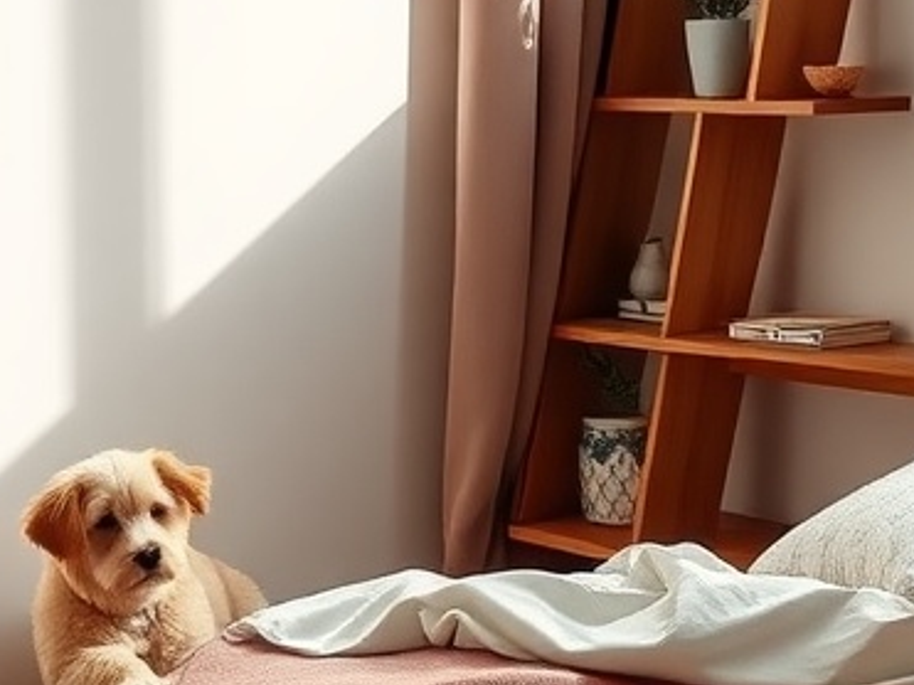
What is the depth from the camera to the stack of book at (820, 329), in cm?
417.6
